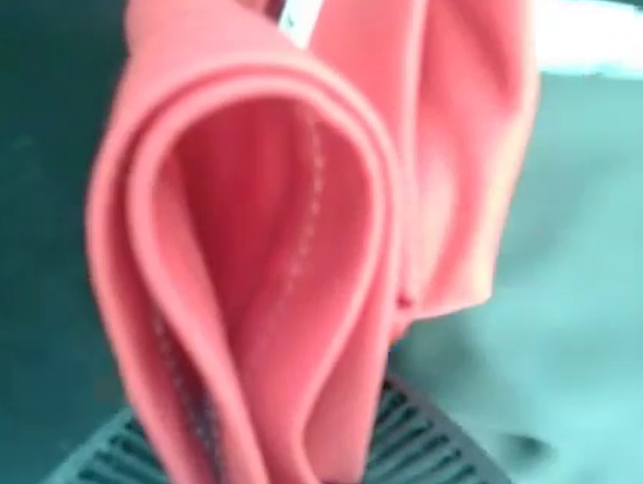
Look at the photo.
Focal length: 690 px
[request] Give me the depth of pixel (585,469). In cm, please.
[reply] 21.2 cm
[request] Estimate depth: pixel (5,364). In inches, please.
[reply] 9.5 in
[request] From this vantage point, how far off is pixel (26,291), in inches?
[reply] 9.5 in
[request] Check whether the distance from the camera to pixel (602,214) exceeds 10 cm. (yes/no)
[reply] yes
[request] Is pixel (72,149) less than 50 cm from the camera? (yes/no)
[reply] yes
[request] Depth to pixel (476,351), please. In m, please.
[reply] 0.207 m
